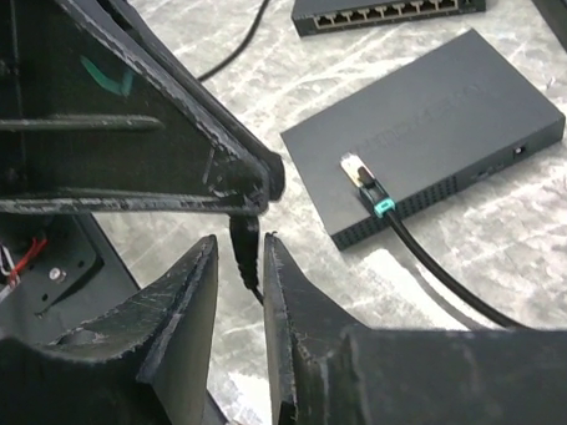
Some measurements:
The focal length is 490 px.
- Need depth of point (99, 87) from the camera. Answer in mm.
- Around 132 mm.
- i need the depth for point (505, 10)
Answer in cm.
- Around 38.0 cm.
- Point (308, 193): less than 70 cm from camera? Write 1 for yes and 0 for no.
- 1
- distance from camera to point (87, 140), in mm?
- Around 136 mm.
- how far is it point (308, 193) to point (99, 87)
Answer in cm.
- Around 21.4 cm.
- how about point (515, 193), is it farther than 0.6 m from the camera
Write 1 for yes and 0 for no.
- 0
